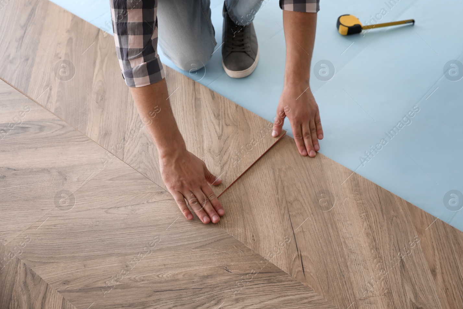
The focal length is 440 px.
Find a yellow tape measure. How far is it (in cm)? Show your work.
Location: (358, 27)
Opposite edges: (337, 25), (414, 22)
Apparent span = sqrt((414 - 337)^2 + (25 - 22)^2) = 77 px
Real span ≈ 20.8 cm
Depth = focal length * real span / apparent span = 440 * 20.8 / 77 = 118.9 cm
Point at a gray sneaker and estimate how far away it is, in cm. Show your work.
Location: (238, 48)
Opposite edges: (224, 2), (243, 77)
Apparent span = sqrt((243 - 224)^2 + (77 - 2)^2) = 77 px
Real span ≈ 19.6 cm
Depth = focal length * real span / apparent span = 440 * 19.6 / 77 = 112.0 cm
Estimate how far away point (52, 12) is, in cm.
126.5
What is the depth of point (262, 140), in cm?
97.1
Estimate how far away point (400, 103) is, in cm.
106.3
